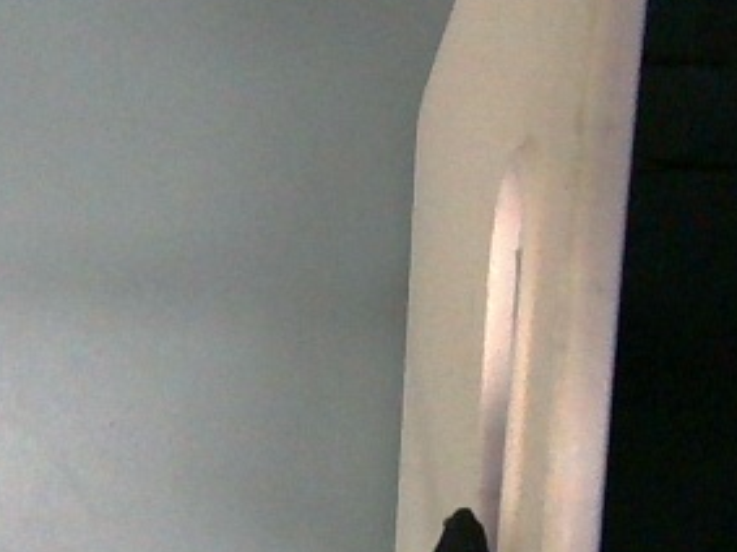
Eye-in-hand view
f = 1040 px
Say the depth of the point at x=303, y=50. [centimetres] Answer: ~28.8 cm
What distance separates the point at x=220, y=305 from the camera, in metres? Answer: ~0.283 m
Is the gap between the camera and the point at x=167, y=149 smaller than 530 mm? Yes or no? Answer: yes
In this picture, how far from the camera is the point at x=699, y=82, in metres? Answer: ~0.246 m
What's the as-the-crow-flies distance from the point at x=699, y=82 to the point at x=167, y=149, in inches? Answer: ~5.4 in
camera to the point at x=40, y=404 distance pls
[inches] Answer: ~11.0 in
